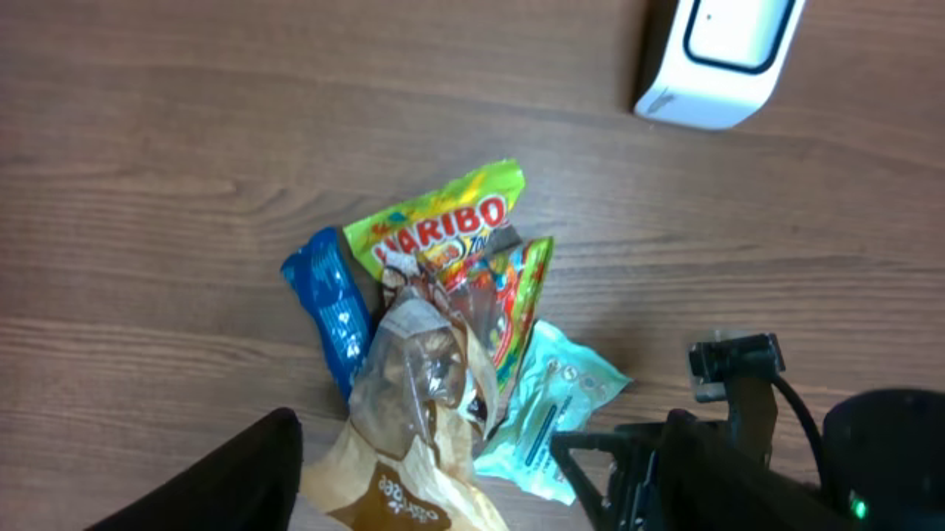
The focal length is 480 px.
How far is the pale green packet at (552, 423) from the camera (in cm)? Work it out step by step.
True span: about 12.0 cm
Endpoints: (523, 491), (585, 347)
Apparent span = sqrt((585 - 523)^2 + (491 - 347)^2) = 157 px
Distance = focal length * true span / apparent span = 480 * 12.0 / 157 = 36.7 cm
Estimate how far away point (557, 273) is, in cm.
40.1
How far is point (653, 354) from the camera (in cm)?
40.9
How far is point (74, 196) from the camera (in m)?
0.365
